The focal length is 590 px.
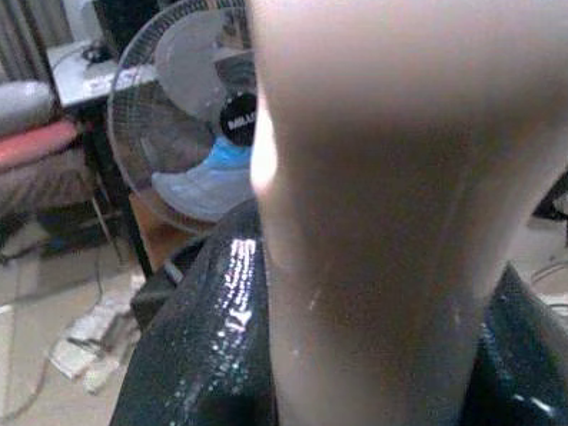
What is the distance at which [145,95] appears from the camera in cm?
92.5

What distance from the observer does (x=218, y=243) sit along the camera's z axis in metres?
0.070

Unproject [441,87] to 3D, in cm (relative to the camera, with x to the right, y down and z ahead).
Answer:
(1.4, -1.1, 5.2)

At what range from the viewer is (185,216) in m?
0.988

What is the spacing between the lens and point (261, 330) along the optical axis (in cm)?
6.2

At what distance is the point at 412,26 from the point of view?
0.051m

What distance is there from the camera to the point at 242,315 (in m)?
0.062

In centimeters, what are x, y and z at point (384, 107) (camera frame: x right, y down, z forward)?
(0.9, -1.0, 5.4)

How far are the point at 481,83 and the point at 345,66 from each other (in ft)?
0.041

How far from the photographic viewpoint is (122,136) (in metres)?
0.937

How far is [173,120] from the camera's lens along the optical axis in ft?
3.101

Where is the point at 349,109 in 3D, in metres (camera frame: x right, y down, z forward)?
(0.006, -0.010, 0.054)

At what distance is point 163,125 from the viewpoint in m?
0.943
